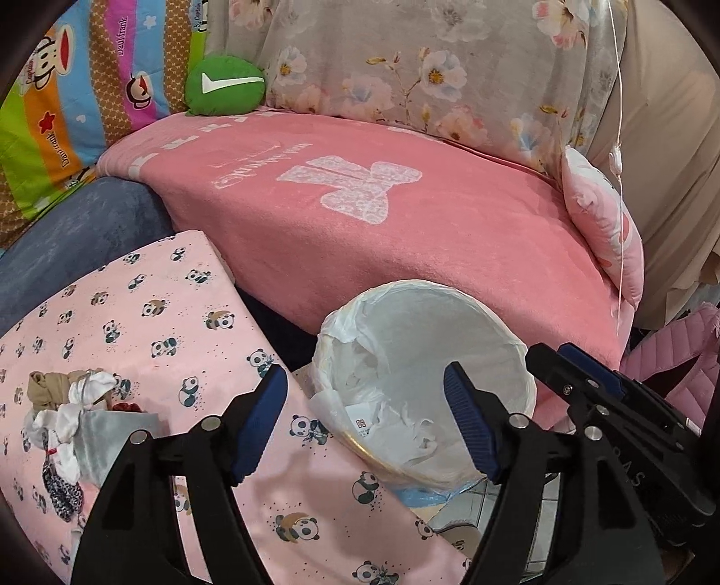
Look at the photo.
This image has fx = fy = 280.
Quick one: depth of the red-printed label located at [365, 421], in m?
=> 0.434 m, roughly.
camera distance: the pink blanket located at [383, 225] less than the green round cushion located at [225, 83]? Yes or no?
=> Yes
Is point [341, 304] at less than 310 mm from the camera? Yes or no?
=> No
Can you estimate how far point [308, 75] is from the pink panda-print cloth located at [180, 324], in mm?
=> I'd say 980 mm.
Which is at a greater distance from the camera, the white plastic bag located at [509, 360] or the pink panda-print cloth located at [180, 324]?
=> The white plastic bag is further.
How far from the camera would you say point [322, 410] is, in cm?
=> About 22.0 cm.
